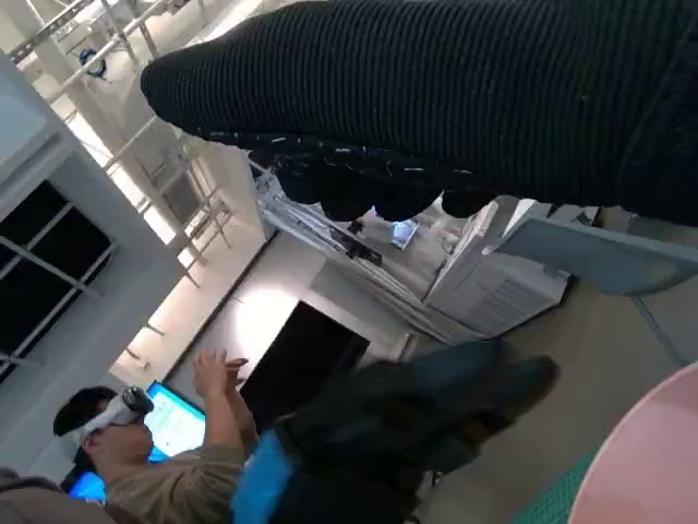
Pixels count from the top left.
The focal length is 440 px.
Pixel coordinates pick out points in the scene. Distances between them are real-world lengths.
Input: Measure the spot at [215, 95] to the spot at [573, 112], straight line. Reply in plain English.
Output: The vector from the spot at [215, 95] to the spot at [573, 112] has a length of 2.9 inches.
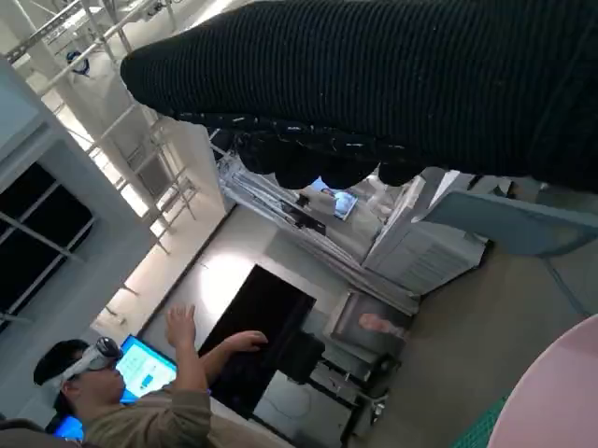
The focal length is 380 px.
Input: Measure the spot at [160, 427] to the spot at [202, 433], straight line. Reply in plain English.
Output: The vector from the spot at [160, 427] to the spot at [202, 433] has a length of 3.7 inches.
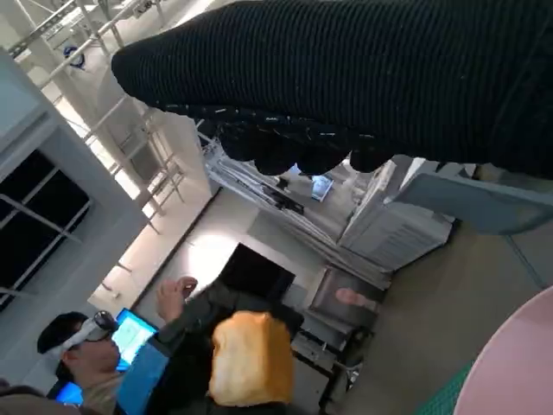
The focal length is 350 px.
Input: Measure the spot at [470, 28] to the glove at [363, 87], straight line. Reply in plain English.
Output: The vector from the spot at [470, 28] to the glove at [363, 87] has a length of 0.9 inches.
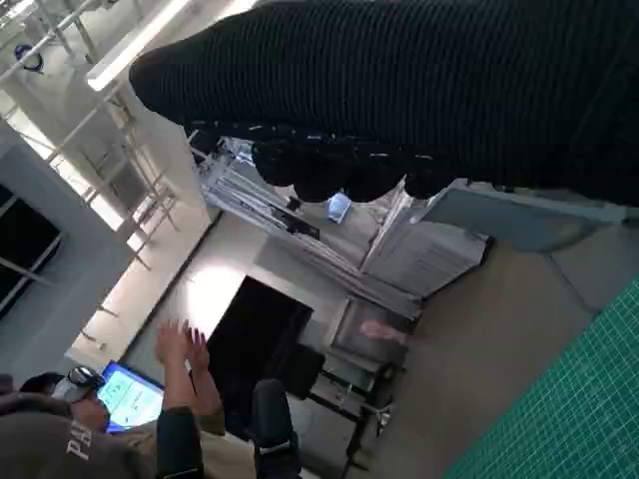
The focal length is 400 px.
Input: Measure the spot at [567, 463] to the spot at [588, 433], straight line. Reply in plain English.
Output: The vector from the spot at [567, 463] to the spot at [588, 433] has a length of 1.4 inches.
